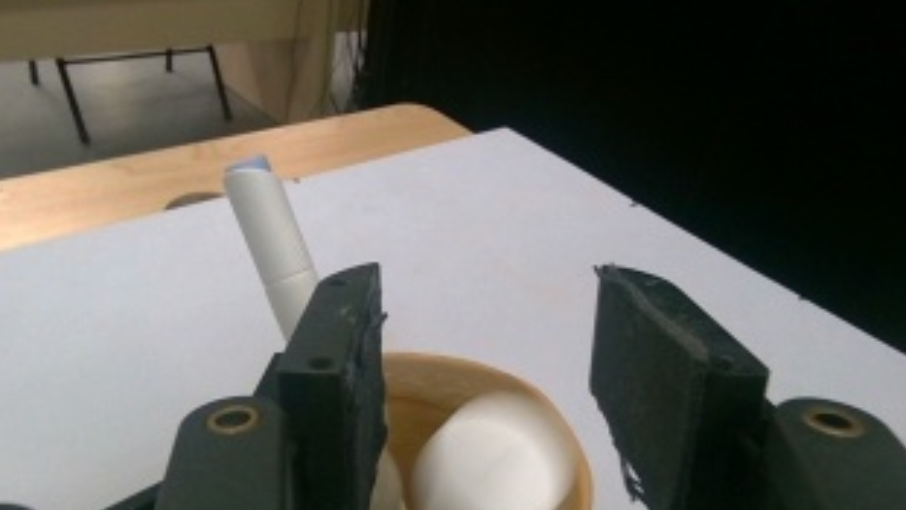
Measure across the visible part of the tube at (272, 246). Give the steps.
Physical span ≈ 1.0 cm
Endpoints: (250, 255), (301, 235)
Span in the image = √((301 − 250)² + (255 − 235)²) = 55 px
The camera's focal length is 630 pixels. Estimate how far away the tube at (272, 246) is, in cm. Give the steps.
Distance from the camera = focal length × physical span ÷ span in the image = 630 × 1.0 ÷ 55 = 11.5 cm
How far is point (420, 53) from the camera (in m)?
1.395
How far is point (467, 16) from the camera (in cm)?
125.0
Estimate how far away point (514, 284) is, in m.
0.343
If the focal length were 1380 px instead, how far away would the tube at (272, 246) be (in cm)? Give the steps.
Distance from the camera = focal length × physical span ÷ span in the image = 1380 × 1.0 ÷ 55 = 25.1 cm
